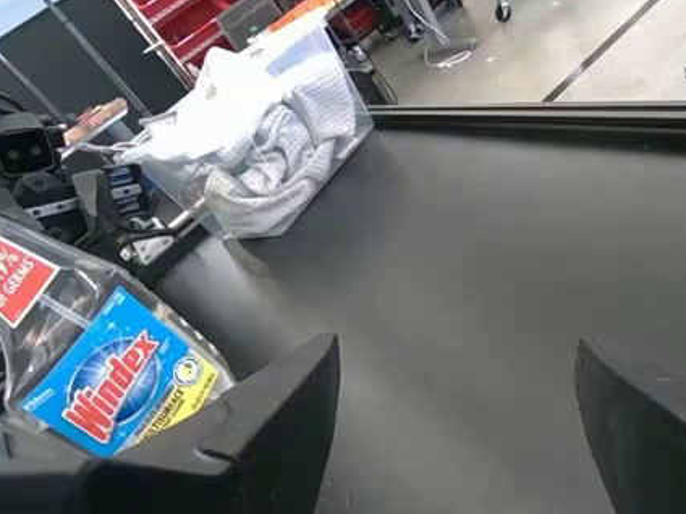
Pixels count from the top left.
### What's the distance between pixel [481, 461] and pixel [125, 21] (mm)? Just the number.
5736

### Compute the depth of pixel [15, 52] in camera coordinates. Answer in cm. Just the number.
475.6

